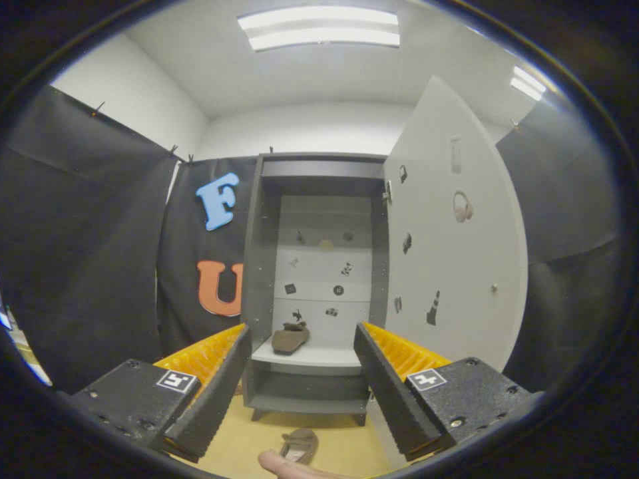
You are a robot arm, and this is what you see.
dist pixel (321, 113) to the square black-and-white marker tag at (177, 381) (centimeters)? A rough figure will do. Approximately 189 cm.
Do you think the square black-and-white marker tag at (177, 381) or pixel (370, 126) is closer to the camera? The square black-and-white marker tag at (177, 381).
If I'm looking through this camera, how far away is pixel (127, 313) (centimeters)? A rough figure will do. Approximately 66 cm.
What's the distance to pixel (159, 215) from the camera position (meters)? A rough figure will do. Approximately 0.96 m.
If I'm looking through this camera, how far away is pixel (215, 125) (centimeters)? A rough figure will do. Approximately 158 cm.
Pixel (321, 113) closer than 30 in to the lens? No.
